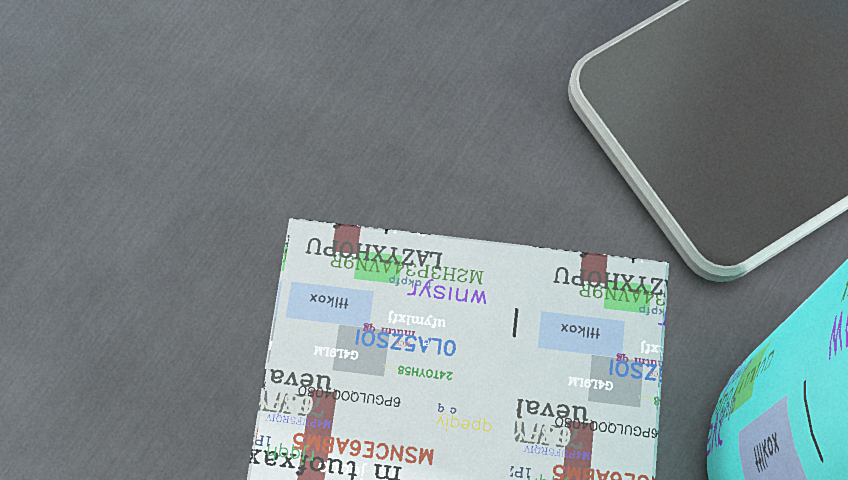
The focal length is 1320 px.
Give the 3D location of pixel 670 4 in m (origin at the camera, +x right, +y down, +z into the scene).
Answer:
(0.065, -0.063, 0.351)

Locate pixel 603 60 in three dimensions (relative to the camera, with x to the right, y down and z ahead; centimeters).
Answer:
(4.6, -4.6, 33.7)

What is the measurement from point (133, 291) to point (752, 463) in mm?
153

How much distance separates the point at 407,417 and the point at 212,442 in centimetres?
5.3

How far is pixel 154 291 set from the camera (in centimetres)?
32.5

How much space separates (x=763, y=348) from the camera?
0.281 meters

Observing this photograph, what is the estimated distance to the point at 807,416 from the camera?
0.229m

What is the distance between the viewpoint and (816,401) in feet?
0.734

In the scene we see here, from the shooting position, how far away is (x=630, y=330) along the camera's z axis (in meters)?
0.295

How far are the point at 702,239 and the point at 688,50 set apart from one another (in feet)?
0.167

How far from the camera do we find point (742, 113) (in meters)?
0.332

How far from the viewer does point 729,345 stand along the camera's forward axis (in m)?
0.322

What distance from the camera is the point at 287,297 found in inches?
11.69

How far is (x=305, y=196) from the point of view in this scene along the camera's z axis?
1.093 ft

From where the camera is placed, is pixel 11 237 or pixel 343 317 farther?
pixel 11 237

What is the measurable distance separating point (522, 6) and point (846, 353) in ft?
0.552

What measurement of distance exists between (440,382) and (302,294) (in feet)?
0.121

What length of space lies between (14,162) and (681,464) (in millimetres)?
181

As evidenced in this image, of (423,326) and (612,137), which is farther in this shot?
(612,137)

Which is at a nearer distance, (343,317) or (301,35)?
(343,317)

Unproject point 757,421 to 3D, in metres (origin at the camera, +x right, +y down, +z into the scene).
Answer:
(0.066, 0.036, 0.262)
